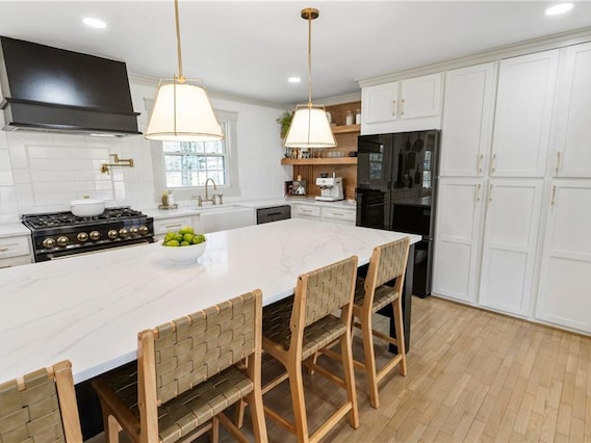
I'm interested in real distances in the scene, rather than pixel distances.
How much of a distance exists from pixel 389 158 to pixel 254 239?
1847 mm

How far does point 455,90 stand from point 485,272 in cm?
172

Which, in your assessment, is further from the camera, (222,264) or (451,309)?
(451,309)

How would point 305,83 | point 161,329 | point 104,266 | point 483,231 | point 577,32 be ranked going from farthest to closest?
point 305,83 > point 483,231 > point 577,32 > point 104,266 > point 161,329

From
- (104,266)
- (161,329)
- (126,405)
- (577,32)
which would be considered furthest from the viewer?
(577,32)

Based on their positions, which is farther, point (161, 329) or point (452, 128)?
point (452, 128)

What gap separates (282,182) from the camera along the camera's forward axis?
4.98 metres

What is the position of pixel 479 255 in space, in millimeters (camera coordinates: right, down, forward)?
(1740, 320, 2908)

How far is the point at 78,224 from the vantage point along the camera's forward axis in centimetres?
259

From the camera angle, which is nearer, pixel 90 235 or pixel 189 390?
pixel 189 390

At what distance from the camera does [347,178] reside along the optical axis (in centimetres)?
447

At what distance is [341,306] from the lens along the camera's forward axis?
1541mm

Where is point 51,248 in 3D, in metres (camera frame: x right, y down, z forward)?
(-1.86, 0.20, 2.48)

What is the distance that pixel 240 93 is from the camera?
4.05 m

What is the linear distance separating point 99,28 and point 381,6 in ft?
6.36

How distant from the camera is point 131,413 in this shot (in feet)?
3.51

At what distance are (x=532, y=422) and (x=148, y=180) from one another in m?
3.80

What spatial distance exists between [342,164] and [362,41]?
2.18 m

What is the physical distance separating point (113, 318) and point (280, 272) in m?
0.68

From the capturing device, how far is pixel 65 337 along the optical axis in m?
0.95

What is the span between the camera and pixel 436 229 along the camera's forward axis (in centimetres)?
315

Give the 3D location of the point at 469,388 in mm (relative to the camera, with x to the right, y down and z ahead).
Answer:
(1089, 1041, 1920)

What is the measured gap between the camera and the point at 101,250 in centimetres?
274
